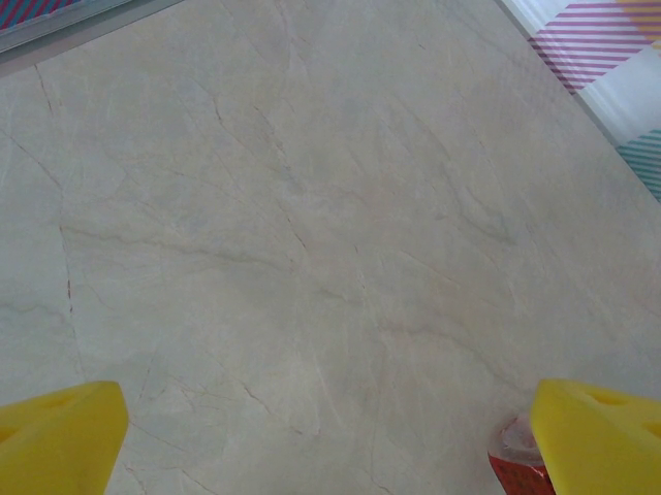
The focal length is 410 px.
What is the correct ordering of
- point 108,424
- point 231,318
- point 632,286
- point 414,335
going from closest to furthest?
point 108,424, point 231,318, point 414,335, point 632,286

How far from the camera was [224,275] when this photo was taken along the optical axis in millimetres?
255

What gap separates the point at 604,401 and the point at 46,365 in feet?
0.77

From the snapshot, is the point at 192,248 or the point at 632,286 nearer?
the point at 192,248

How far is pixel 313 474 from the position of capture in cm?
24.3

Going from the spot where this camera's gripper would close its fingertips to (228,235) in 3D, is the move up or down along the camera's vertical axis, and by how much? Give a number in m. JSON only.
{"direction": "up", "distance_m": 0.044}

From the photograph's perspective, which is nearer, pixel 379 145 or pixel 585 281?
pixel 379 145

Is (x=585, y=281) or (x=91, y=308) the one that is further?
(x=585, y=281)

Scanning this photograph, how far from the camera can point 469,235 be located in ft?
1.14

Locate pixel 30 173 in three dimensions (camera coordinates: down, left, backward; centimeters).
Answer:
(-4.2, 16.5, -22.5)

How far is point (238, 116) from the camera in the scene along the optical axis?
0.29 metres

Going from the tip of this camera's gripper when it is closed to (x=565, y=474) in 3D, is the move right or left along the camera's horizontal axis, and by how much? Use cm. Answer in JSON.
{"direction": "right", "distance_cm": 4.8}

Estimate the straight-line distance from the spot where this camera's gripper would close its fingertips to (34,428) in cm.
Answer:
5.6

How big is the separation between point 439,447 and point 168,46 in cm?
33.9

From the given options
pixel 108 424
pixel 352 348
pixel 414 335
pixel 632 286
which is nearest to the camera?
pixel 108 424

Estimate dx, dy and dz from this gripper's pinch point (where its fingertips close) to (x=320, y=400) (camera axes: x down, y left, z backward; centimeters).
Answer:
(6.2, 0.3, -16.5)

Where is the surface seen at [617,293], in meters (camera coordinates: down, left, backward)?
(0.045, -0.298, -0.409)

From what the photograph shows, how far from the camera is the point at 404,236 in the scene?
320 millimetres

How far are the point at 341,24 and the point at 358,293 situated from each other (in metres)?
0.24

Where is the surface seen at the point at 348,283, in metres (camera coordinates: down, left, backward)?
(0.024, -0.017, -0.289)

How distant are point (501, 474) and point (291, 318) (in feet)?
0.60

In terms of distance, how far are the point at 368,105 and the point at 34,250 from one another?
26.0 centimetres

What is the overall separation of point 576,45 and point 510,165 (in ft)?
0.64

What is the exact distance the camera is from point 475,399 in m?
0.30

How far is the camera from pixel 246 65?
0.30m

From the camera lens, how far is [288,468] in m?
0.24

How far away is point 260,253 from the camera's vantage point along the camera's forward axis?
0.27 meters
